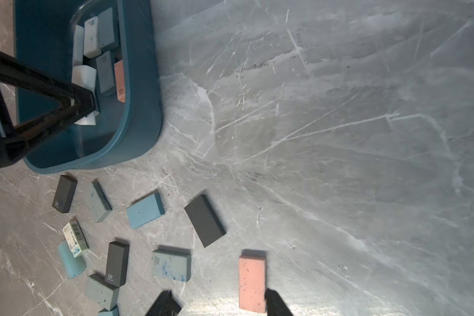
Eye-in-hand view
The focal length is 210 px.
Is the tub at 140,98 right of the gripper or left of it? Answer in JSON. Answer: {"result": "left"}
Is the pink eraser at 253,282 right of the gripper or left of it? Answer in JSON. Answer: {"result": "right"}
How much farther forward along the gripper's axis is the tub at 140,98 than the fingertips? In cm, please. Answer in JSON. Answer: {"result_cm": 14.7}
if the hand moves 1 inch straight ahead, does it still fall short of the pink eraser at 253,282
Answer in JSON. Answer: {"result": true}
